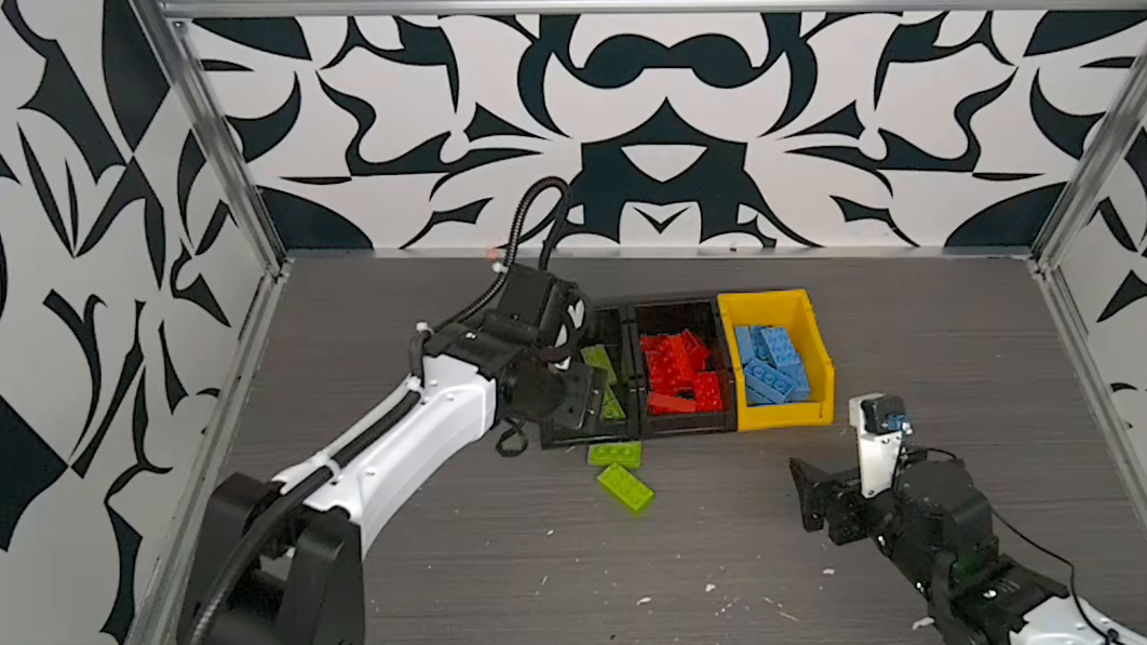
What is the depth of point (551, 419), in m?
0.814
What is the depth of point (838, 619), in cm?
89.9
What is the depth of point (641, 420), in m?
0.995
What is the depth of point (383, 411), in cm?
56.4
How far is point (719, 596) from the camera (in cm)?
90.6
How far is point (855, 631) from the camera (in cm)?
87.8
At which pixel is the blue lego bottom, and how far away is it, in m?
(777, 372), 1.051 m
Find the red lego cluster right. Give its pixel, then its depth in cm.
(680, 379), 104.5 cm
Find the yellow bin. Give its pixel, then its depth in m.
(790, 310), 1.107 m
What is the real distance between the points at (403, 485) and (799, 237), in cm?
89.5
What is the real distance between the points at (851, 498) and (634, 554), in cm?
28.5
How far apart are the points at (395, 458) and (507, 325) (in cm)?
20.3
